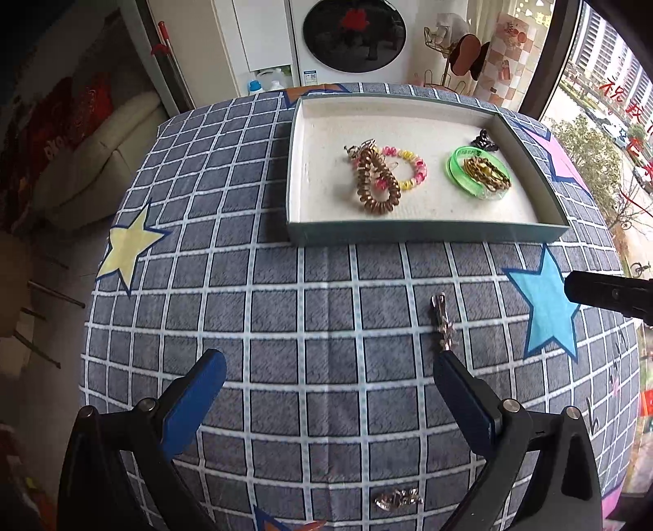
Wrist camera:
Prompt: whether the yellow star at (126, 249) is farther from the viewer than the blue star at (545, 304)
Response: Yes

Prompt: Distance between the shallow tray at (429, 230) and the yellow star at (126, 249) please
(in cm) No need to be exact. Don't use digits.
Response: Thirty-three centimetres

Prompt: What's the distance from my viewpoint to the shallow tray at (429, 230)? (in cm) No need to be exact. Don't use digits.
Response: Nineteen centimetres

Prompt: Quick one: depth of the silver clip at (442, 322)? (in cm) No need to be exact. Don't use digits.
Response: Seventeen centimetres

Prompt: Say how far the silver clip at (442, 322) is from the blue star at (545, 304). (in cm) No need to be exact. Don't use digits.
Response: Thirteen centimetres

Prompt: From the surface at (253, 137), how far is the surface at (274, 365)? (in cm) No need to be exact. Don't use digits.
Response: Twenty-eight centimetres

